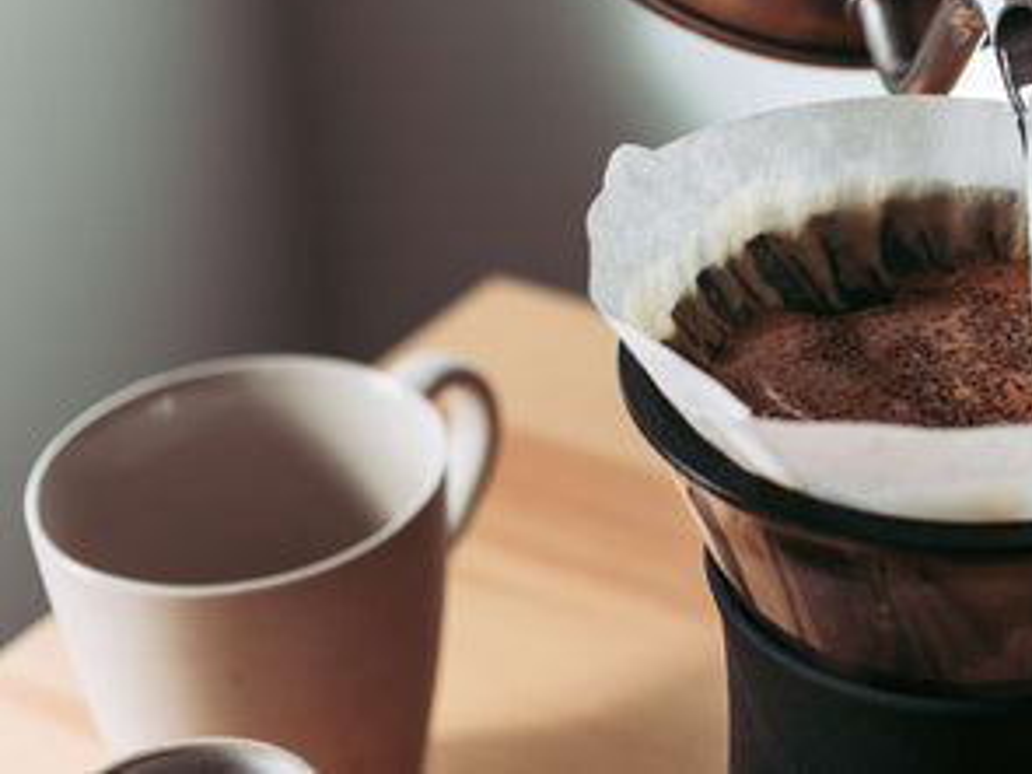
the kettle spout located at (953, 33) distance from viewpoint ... 516 millimeters
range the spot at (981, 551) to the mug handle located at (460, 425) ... 224 millimeters
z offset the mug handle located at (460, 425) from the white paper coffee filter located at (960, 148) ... 117 millimeters
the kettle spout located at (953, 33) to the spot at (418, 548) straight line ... 147 millimeters
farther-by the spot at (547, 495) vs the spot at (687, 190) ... 188 millimeters
